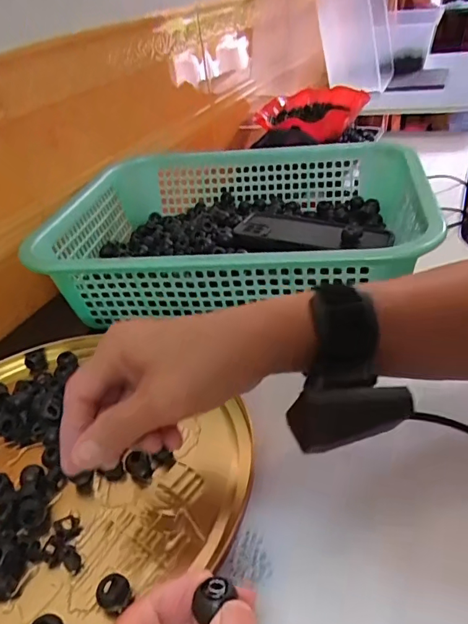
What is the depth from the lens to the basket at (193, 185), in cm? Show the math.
Opposite edges: (21, 262), (432, 187)
Real size across the line of sight ≈ 45.6 cm
Size in pixels = √((432 − 21)² + (262 − 187)²) = 418 px
Focal length ≈ 480 px
Depth = focal length × real size / size in pixels = 480 × 45.6 / 418 = 52.4 cm
